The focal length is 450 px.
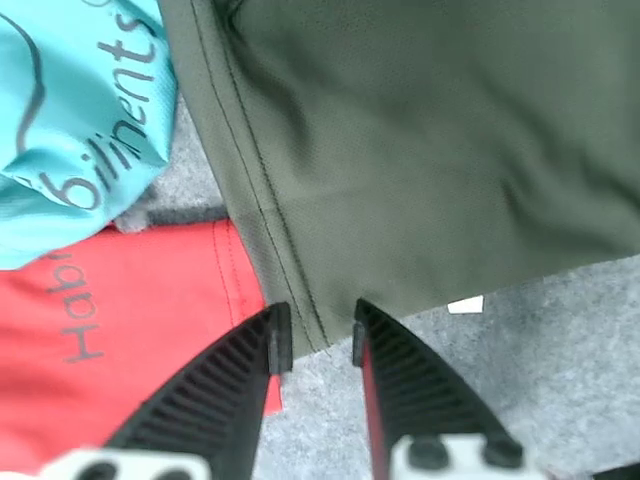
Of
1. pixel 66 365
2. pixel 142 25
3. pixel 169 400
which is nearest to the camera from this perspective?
pixel 169 400

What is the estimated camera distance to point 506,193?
0.613 feet

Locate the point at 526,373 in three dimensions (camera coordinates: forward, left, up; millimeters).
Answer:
(248, -117, -74)

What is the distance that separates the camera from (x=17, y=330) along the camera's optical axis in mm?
193

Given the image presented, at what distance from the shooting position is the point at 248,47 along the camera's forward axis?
0.153m

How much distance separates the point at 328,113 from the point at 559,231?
11.4cm

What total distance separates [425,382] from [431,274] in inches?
4.20

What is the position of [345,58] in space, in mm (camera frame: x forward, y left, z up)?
(158, -12, 62)

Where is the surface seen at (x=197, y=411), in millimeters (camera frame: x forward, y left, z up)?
(92, 23, -35)

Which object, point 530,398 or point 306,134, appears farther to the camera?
point 530,398

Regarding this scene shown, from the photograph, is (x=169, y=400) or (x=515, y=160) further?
(x=515, y=160)

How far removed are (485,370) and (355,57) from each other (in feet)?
0.581

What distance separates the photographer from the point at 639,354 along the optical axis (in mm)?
244

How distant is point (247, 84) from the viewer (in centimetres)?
15.7

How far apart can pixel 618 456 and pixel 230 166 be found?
11.39 inches

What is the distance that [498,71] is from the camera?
0.529 ft

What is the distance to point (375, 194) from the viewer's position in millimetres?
182

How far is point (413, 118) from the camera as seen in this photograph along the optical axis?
16.9 centimetres

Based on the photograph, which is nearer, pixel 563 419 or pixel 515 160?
pixel 515 160

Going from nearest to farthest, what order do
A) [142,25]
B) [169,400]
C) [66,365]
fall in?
[169,400]
[142,25]
[66,365]

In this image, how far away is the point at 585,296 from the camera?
215 mm

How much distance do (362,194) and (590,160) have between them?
0.091 metres

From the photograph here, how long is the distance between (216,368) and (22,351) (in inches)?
5.42
